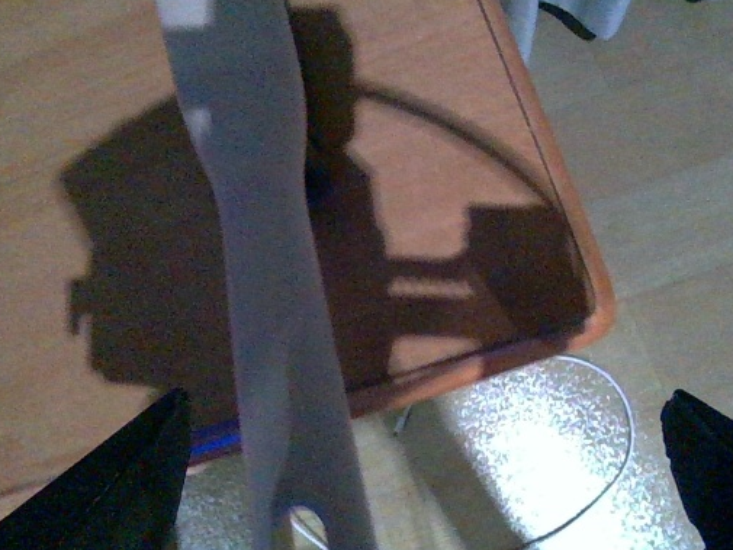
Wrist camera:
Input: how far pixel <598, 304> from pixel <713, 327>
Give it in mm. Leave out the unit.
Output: 632
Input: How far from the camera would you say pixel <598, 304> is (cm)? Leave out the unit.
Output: 19.4
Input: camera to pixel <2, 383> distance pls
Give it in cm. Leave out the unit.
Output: 22.4
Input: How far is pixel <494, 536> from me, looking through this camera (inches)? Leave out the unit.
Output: 26.2
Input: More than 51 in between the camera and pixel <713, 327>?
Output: nope
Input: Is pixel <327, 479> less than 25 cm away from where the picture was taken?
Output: yep
